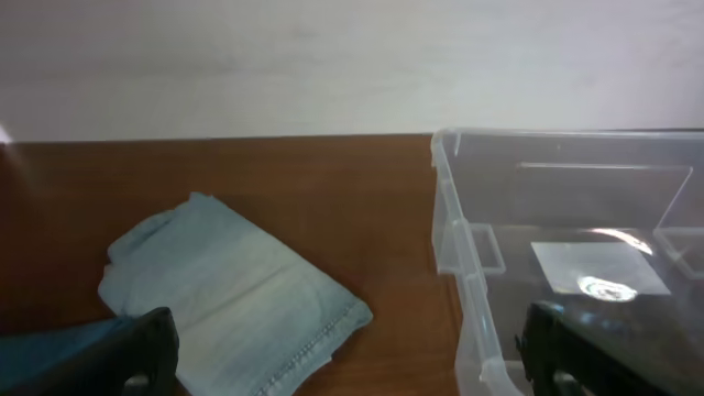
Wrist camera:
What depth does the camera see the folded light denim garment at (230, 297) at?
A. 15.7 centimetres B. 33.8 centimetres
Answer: B
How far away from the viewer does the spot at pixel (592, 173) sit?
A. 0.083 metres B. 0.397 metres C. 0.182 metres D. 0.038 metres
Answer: B
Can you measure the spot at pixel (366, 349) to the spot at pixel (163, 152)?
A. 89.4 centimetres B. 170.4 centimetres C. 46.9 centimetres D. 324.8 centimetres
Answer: C
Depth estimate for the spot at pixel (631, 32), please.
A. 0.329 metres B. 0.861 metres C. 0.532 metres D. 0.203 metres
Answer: C
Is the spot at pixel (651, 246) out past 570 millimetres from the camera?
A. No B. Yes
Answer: A
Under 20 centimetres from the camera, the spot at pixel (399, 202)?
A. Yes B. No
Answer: B
